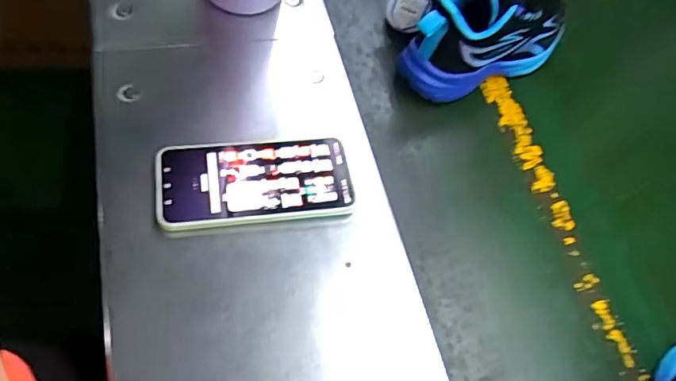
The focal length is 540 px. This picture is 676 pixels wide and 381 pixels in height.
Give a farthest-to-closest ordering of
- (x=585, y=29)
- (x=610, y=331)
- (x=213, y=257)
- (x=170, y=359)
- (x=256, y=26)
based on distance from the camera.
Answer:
(x=585, y=29) > (x=256, y=26) > (x=610, y=331) > (x=213, y=257) > (x=170, y=359)

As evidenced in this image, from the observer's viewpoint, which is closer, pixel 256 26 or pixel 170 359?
pixel 170 359

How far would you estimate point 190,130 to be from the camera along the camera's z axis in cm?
47.3

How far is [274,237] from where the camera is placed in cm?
44.0

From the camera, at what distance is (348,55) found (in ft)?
1.919

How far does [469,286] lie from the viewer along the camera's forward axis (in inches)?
18.43

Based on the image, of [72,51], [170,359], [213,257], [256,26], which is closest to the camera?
[170,359]

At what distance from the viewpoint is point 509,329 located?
0.456 metres

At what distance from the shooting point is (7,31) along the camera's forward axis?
1224mm

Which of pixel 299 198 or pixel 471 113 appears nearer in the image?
pixel 299 198

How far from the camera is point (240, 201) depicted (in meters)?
0.441

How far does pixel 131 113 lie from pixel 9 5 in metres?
0.924

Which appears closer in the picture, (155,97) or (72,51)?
(155,97)

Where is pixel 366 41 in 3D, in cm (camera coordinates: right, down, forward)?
(3.2, -16.5, 60.0)

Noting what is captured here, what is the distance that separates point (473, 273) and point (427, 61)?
0.212 m

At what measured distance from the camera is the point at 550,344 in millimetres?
461

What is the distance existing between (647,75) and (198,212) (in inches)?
45.87

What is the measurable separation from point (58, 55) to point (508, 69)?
3.750ft

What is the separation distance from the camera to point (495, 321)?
456 millimetres

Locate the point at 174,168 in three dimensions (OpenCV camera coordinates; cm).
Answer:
(-13.6, -1.8, 44.9)

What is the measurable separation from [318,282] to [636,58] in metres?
1.101

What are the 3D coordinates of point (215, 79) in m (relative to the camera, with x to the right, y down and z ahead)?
(-0.117, -0.105, 0.514)

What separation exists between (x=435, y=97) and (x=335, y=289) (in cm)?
24.4
